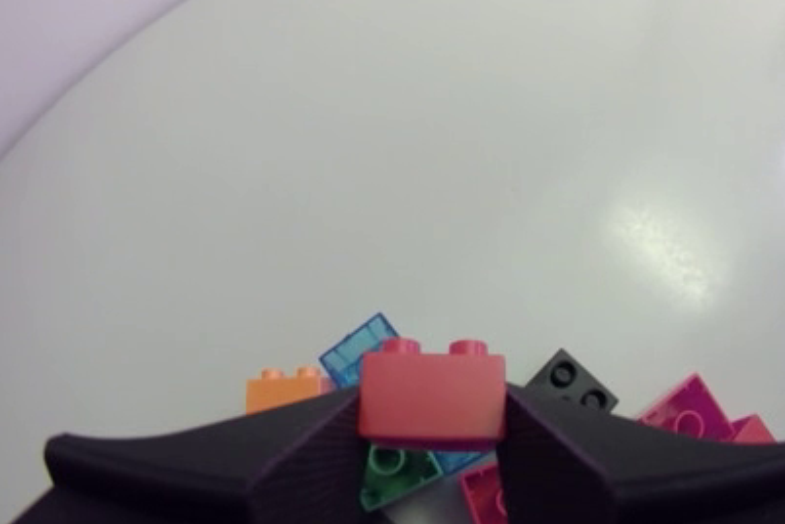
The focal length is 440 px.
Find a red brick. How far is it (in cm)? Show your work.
Pixel: (434, 392)
Edges: (430, 448), (432, 352)
Apparent size = sqrt((432 - 430)^2 + (448 - 352)^2) = 96 px
Real size ≈ 2.1 cm
Depth = focal length * real size / apparent size = 440 * 2.1 / 96 = 9.6 cm
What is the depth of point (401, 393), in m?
0.092
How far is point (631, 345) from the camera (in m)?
0.179
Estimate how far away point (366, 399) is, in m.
0.092
